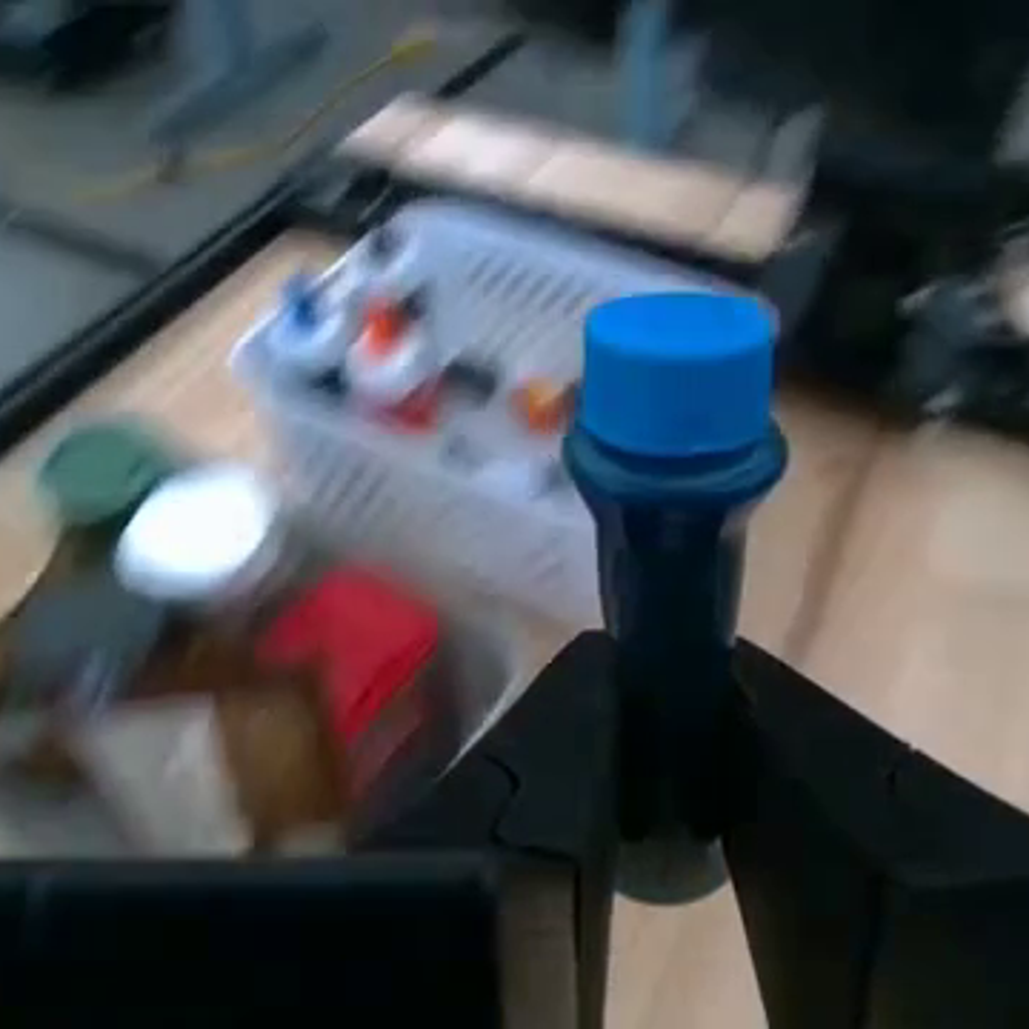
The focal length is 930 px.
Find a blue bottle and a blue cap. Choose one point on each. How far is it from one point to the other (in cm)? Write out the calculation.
Blue bottle: pixel (673, 447), depth ≈ 7.8 cm
Blue cap: pixel (678, 344), depth ≈ 7.6 cm
Gap across the image ≈ 0.8 cm
Depth gap = 7.8 − 7.6 = 0.2 cm
Straight-line distance = √(gap across the image² + depth gap²) = √(0.8² + 0.2²) = 0.8 cm
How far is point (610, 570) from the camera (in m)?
0.086
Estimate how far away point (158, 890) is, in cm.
3.4
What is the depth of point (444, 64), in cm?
274.2
